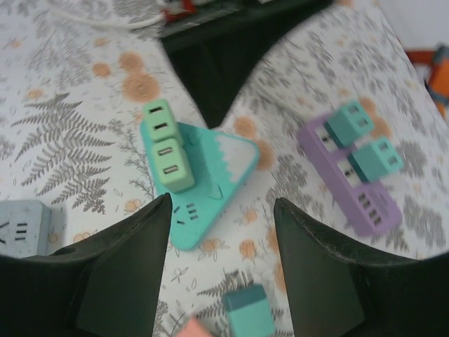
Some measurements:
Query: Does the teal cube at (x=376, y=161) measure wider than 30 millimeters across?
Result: yes
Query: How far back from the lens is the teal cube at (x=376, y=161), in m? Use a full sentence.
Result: From the lens, the teal cube at (x=376, y=161) is about 0.297 meters away.
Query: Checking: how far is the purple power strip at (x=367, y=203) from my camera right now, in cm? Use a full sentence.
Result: The purple power strip at (x=367, y=203) has a depth from the camera of 32.2 centimeters.
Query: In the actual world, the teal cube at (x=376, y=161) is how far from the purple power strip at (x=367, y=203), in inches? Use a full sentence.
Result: The vector from the teal cube at (x=376, y=161) to the purple power strip at (x=367, y=203) has a length of 2.2 inches.
